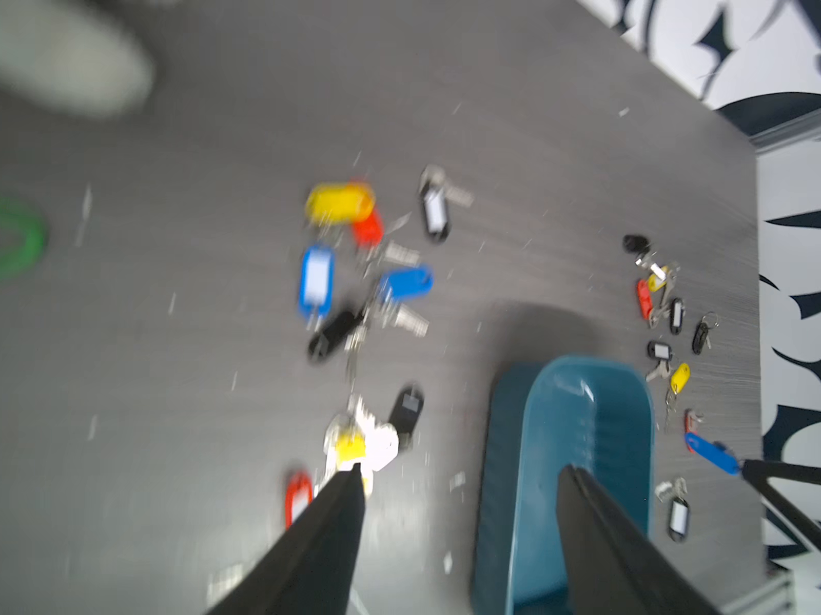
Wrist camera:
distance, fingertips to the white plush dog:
0.27 m
